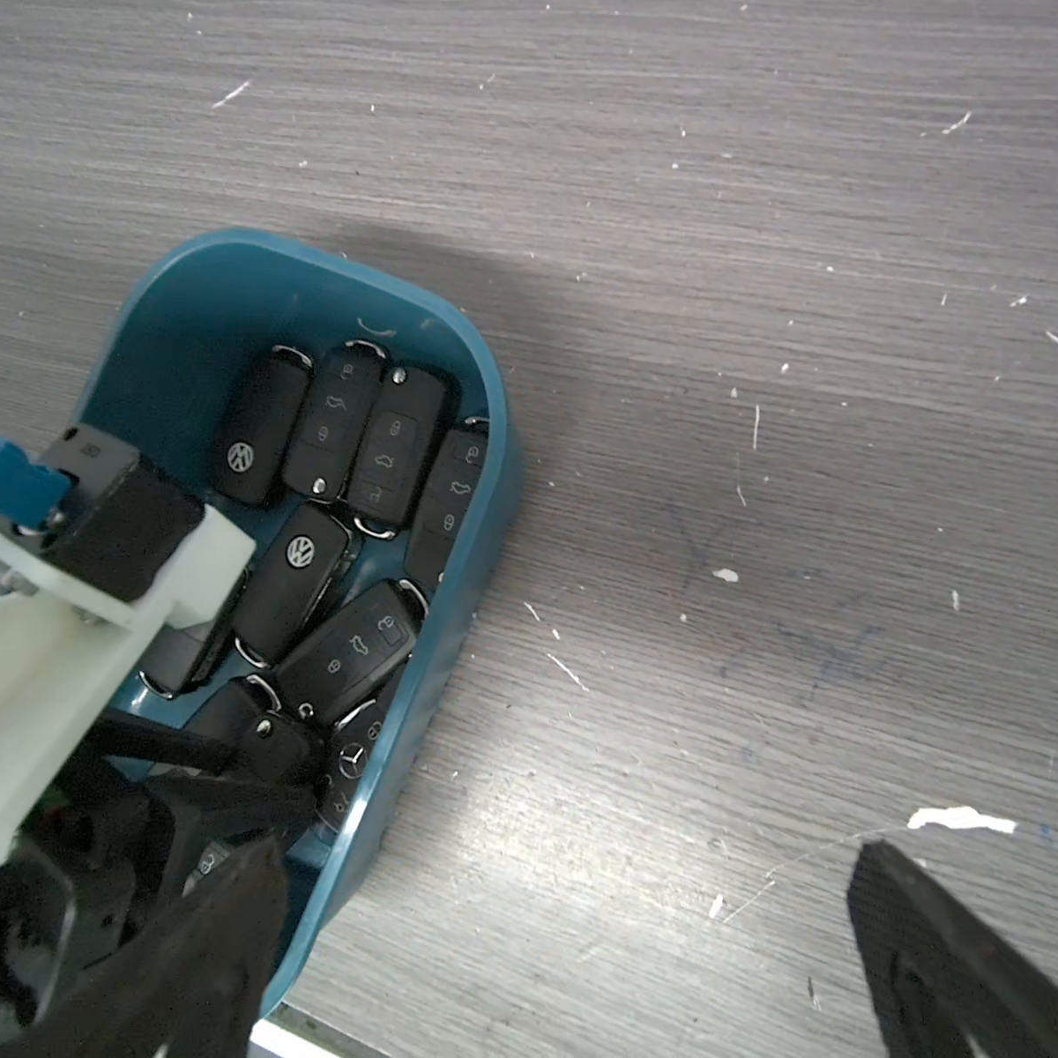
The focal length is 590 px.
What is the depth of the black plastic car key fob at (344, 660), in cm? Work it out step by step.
Actual span ≈ 6.2 cm
Endpoints: (287, 707), (408, 608)
Apparent span = sqrt((408 - 287)^2 + (707 - 608)^2) = 156 px
Depth = focal length * actual span / apparent span = 590 * 6.2 / 156 = 23.4 cm
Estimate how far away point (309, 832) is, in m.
0.24
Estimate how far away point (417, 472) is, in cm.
24.1
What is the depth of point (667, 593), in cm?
23.6
